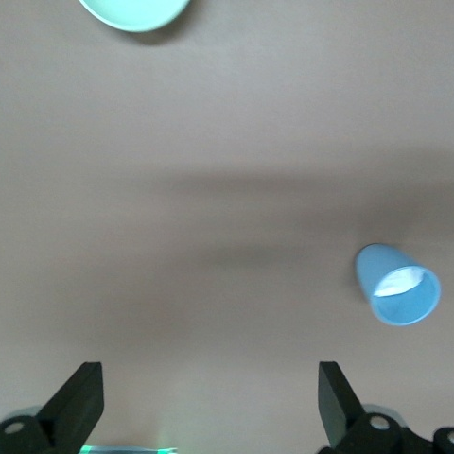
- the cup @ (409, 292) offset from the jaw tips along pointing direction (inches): 12.5
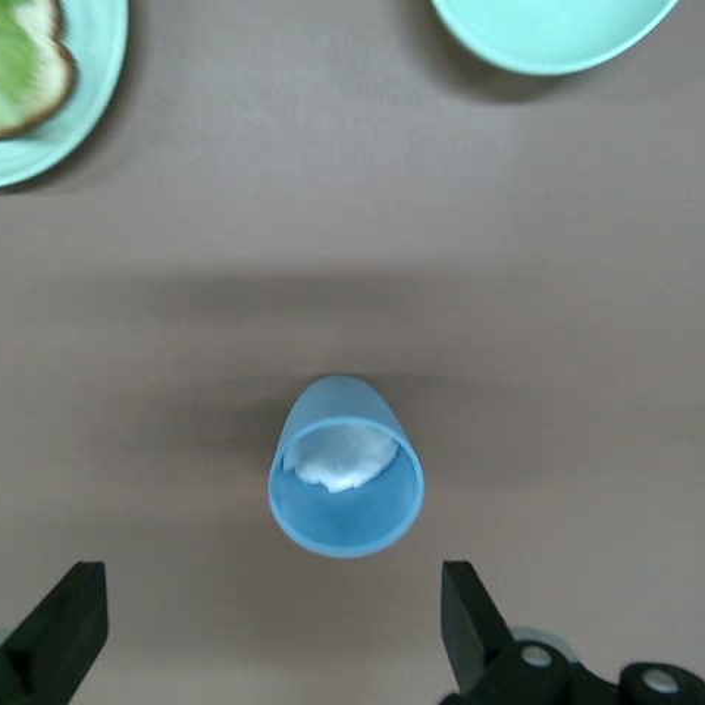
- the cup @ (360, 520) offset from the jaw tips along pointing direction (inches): 6.3
